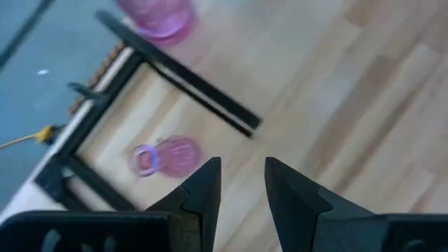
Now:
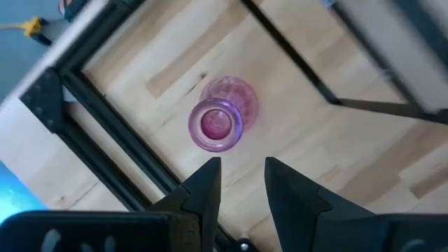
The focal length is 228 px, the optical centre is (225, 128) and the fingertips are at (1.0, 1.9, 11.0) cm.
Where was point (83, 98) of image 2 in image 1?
[77, 172]
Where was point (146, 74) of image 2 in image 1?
[121, 146]
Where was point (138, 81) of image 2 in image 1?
[115, 152]
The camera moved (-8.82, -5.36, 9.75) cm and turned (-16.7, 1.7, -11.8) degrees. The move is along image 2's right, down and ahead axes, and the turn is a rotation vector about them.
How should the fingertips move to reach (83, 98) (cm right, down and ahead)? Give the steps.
In image 1: (77, 172)
Lens distortion: small
Without the rotation = (77, 172) rotated by (16.7, -1.7, 11.8) degrees = (67, 73)
Shift in y = 73 - 98 = -25 px
Pixels from centre = 73 - 128 = -55 px
Depth = (focal length × move down - pixels from centre × move ahead) / shift = (228 × (-5.36) - (-55) × 9.75) / (-25) = (-1222.08 - (-536.25)) / (-25) = -685.83 / (-25) = 27.4 cm
Right of the camera ≈ -17.3 cm
Down from the camera ≈ -3.6 cm
Offset = (right, down, depth) - fingertips = (-17.3, -3.6, 27.4) - (1.0, 1.9, 11.0) = (-18.3, -5.5, 16.4) cm
Between the fingers? no
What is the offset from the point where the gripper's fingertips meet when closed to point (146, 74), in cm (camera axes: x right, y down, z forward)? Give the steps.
In image 1: (121, 146)
Lens distortion: small
Without the rotation = (121, 146) rotated by (16.7, -1.7, 11.8) degrees = (114, 55)
Shift in x = 114 - 146 = -32 px
Pixels from centre = 114 - 225 = -111 px
Depth = (focal length × move right - pixels from centre × move ahead) / shift = (228 × (-8.82) - (-111) × 9.75) / (-32) = (-2010.96 - (-1082.25)) / (-32) = -928.71 / (-32) = 29.0 cm
Right of the camera = (x - centre x) × depth / focal length = (146 - 225) × 29.0 / 228 = -10.0 cm
Down from the camera = (y - centre y) × depth / focal length = (74 - 128) × 29.0 / 228 = -6.9 cm
Offset = (right, down, depth) - fingertips = (-10.0, -6.9, 29.0) - (1.0, 1.9, 11.0) = (-11.0, -8.8, 18.0) cm
Between the fingers? no
